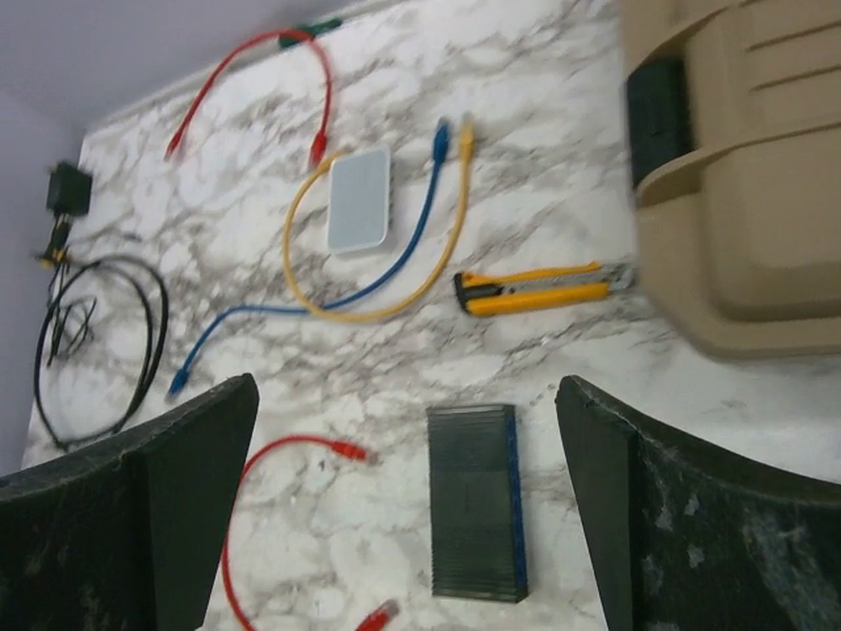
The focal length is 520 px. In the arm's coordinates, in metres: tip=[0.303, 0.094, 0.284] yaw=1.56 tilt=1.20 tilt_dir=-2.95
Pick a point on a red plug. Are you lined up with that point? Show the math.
Red plug: at (386, 611)
Going straight down, the gripper lands at: (585, 434)
Gap right in the picture ≈ -0.172 m
Gap up in the picture ≈ -0.137 m
Picture right, in the arm's axes = (cos(yaw), sin(yaw)) = (cos(1.56), sin(1.56)) = (0.011, 1.000)
Picture up, in the arm's axes = (-sin(yaw), cos(yaw)) = (-1.000, 0.011)
Move = gap right × picture right + gap up × picture up = -0.172 × (0.011, 1.000) + (-0.137) × (-1.000, 0.011) = (0.135, -0.174) m
Goal = tip + move = (0.303, 0.094) + (0.135, -0.174) = (0.438, -0.080) m
Length of the move = √(0.135² + (-0.174)²) = 0.220 m
Lined up (within 0.02 m)? 0.220 ≥ 0.02, so no
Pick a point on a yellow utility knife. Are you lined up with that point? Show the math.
Yellow utility knife: at (532, 289)
Going straight down, the gripper lands at: (585, 434)
Gap right in the picture ≈ -0.027 m
Gap up in the picture ≈ 0.113 m
Picture right, in the arm's axes = (cos(yaw), sin(yaw)) = (cos(1.56), sin(1.56)) = (0.011, 1.000)
Picture up, in the arm's axes = (-sin(yaw), cos(yaw)) = (-1.000, 0.011)
Move = gap right × picture right + gap up × picture up = -0.027 × (0.011, 1.000) + 0.113 × (-1.000, 0.011) = (-0.113, -0.026) m
Goal = tip + move = (0.303, 0.094) + (-0.113, -0.026) = (0.190, 0.068) m
Length of the move = √((-0.113)² + (-0.026)²) = 0.116 m
Lined up (within 0.02 m)? 0.116 ≥ 0.02, so no
